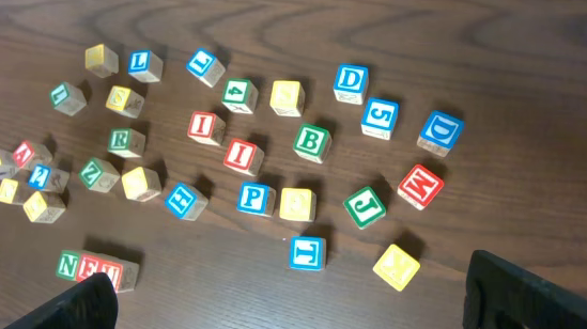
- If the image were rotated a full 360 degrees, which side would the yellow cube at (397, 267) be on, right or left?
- right
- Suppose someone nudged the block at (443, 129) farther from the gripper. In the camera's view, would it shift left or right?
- right
